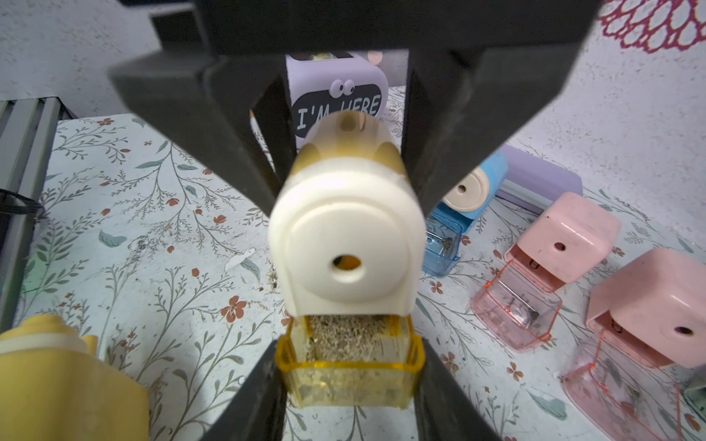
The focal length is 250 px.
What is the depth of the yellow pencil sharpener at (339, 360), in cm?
8.2
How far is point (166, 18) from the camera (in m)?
0.058
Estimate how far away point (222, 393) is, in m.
0.164
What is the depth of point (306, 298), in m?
0.082
